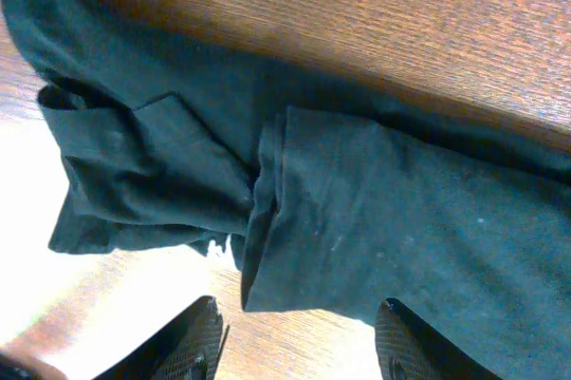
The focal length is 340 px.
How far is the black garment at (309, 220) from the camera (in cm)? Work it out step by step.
Physical size ≈ 12.2 cm
Edge pixels: (282, 309), (353, 84)
Size in the image = sqrt((353 - 282)^2 + (309 - 84)^2) = 236 px
Distance from the camera = focal length * physical size / size in the image = 340 * 12.2 / 236 = 17.6 cm
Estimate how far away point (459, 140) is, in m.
0.160
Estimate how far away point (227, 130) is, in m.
0.174
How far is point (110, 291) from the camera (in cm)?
28.1
